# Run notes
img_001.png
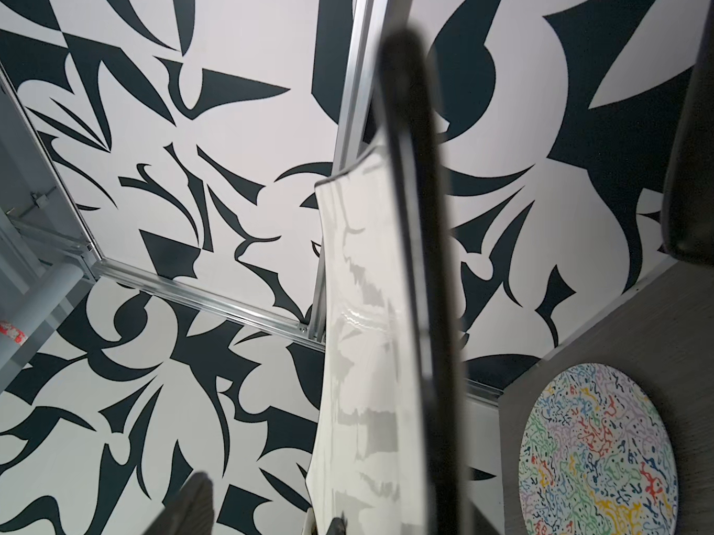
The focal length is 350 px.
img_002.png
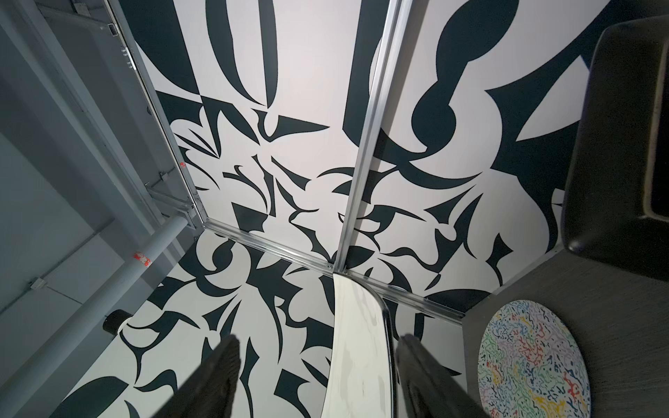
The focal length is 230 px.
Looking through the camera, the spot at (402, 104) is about 41.2 cm away.
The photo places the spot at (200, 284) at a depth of 76.8 cm.
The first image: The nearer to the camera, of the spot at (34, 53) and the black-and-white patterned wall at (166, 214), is the spot at (34, 53).
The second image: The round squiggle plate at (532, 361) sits 42.4 cm from the camera.
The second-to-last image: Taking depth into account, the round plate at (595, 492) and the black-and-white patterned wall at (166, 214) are 75.0 cm apart.
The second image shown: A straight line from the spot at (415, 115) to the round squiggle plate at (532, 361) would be 46.8 cm long.
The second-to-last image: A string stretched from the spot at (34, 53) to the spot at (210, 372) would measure 55.7 cm.
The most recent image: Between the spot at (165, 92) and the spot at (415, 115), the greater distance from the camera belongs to the spot at (165, 92).
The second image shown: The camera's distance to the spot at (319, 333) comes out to 70.2 cm.
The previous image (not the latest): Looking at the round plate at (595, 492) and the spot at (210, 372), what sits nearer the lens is the round plate at (595, 492).
